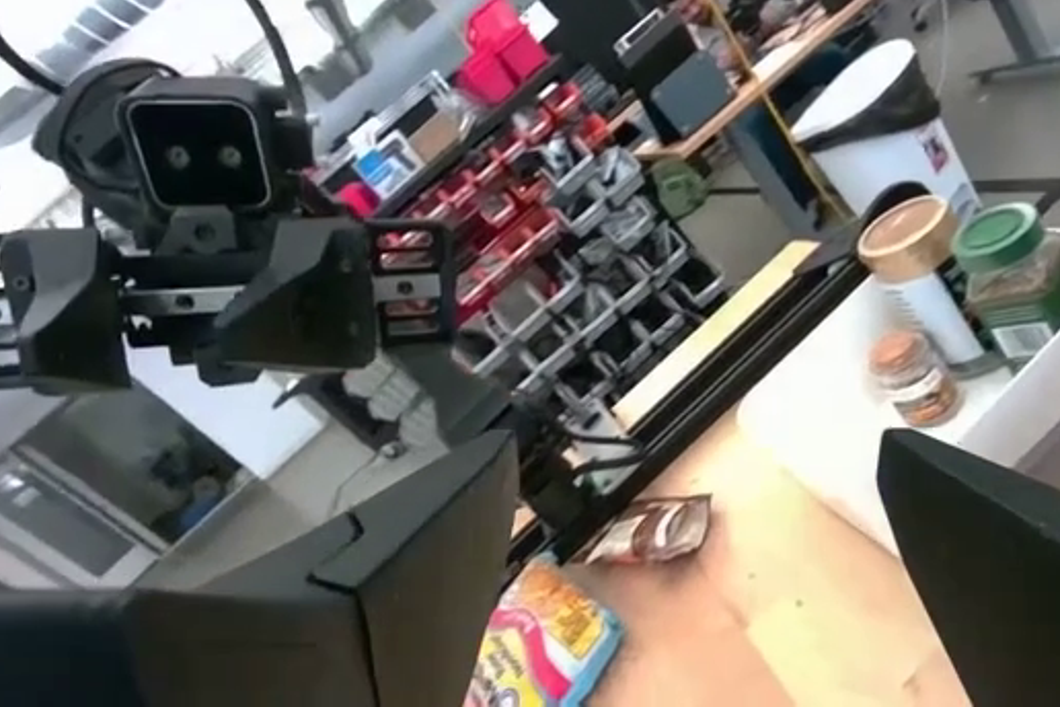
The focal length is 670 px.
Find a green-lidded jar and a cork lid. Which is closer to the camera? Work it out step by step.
Green-lidded jar: at (1013, 262), depth ≈ 34.4 cm
Cork lid: at (904, 243), depth ≈ 39.7 cm
Compare the depths: 34.4 < 39.7
Closer to the camera: green-lidded jar
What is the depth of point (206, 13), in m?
3.438
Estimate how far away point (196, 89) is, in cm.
25.2
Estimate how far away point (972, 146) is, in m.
2.615
